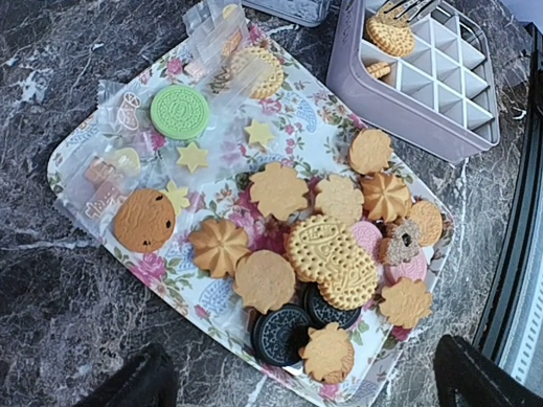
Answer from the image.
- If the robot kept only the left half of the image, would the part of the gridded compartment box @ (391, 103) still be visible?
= no
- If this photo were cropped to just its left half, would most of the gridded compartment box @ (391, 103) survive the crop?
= no
